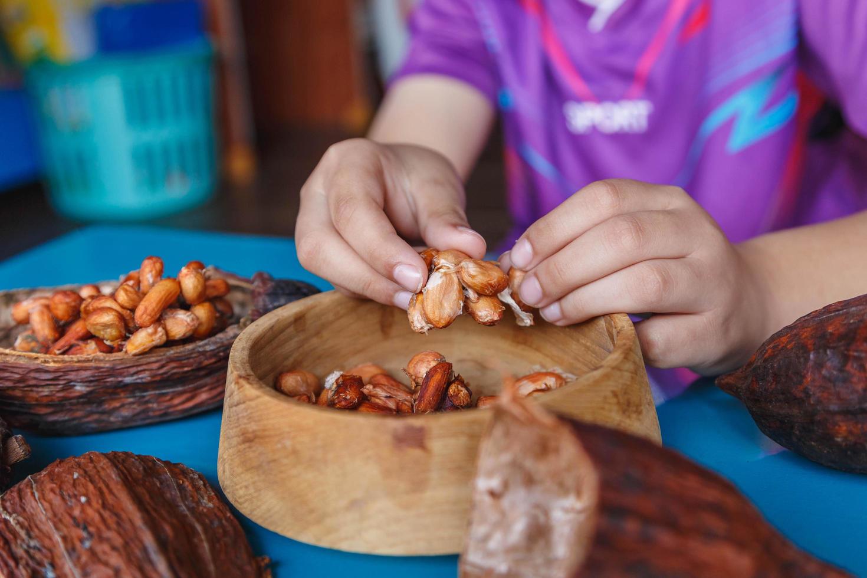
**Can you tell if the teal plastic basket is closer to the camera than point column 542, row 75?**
No

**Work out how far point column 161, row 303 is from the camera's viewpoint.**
Approx. 53 cm

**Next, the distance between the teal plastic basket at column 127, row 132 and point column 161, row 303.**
Approx. 104 cm

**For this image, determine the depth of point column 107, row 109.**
Approx. 150 cm

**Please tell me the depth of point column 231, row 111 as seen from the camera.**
Approx. 185 cm

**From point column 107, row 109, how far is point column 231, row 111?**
Approx. 36 cm

